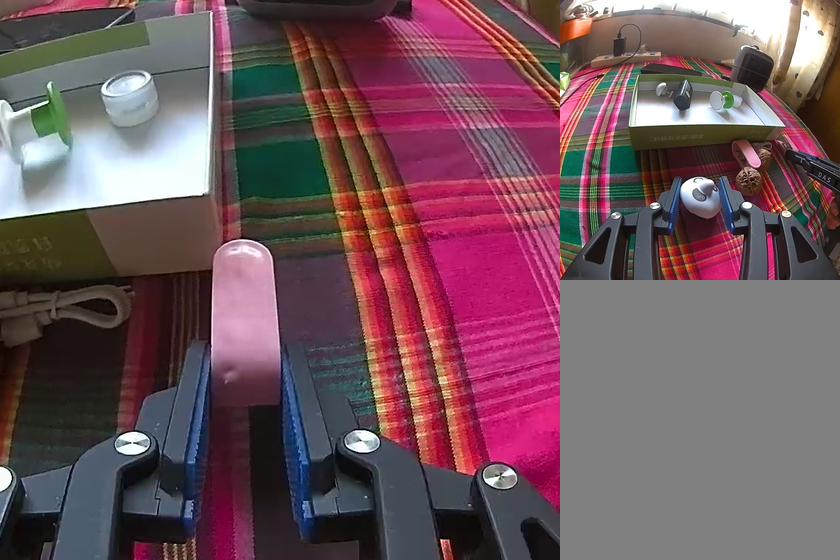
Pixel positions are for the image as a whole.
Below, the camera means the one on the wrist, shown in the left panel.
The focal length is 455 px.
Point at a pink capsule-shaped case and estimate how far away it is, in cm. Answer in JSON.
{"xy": [245, 314], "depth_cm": 11.8}
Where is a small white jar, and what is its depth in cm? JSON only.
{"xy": [129, 97], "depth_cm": 20.8}
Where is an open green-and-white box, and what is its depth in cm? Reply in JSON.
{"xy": [155, 233], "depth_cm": 13.9}
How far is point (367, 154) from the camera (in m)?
0.188
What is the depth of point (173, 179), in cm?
18.6
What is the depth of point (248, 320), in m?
0.117
